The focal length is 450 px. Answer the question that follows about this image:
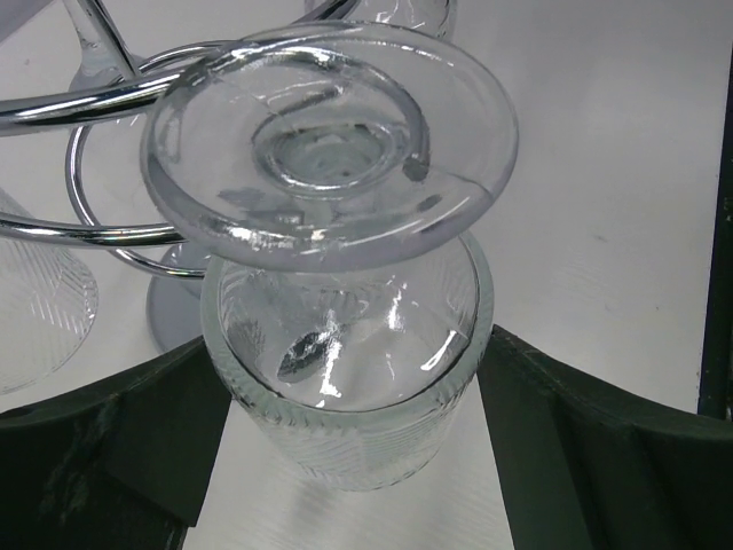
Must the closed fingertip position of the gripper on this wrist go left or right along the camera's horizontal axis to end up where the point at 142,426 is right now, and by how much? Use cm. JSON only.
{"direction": "left", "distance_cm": 4.1}

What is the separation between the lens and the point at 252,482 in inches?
10.91

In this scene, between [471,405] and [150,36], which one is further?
[150,36]

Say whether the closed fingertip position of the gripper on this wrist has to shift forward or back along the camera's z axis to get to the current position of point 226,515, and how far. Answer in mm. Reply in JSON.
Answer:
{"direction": "forward", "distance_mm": 120}

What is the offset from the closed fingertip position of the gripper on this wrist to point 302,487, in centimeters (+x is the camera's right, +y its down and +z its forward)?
(-3.5, 11.0, 12.8)

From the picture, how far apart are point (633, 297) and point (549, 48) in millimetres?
287

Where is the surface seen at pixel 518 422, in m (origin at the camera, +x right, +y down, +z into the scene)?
(0.035, 0.034, 0.106)

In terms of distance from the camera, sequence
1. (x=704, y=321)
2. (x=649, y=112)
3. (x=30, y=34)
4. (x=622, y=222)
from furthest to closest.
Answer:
(x=30, y=34) → (x=649, y=112) → (x=622, y=222) → (x=704, y=321)

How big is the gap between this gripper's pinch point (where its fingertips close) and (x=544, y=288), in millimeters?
236

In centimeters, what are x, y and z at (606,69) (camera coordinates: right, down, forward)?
(24.2, -21.5, 45.3)

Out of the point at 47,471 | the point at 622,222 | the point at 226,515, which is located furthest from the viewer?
the point at 622,222

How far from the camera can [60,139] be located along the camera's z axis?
0.406 metres

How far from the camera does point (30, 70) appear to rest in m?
0.446

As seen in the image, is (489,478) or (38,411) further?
(489,478)

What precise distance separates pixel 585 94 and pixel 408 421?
0.446 meters

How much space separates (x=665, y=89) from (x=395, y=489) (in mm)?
453

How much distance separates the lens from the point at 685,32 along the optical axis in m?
0.479

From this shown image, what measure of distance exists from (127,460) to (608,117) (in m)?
0.472

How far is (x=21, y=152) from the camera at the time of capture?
397 millimetres

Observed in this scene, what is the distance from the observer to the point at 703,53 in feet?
1.525

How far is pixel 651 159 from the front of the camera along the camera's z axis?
0.398m

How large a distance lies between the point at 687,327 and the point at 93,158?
0.505 m

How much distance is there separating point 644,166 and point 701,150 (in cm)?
6.1

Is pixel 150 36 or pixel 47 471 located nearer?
pixel 47 471

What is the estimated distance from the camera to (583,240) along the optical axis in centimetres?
35.9

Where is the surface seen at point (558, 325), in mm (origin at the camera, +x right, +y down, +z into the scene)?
(138, 33, 326)

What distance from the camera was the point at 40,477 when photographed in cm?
6.4
